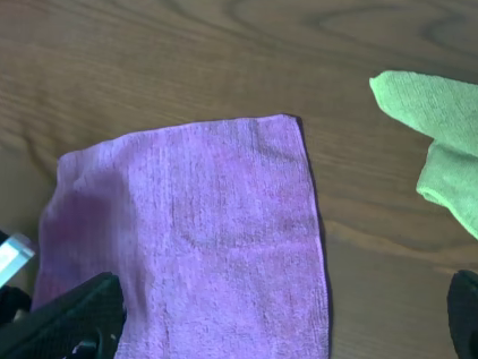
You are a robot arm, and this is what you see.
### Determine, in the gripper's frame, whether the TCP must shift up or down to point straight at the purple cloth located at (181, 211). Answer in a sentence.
Shift down.

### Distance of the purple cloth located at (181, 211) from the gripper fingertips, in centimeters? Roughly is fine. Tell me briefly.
approx 32 cm

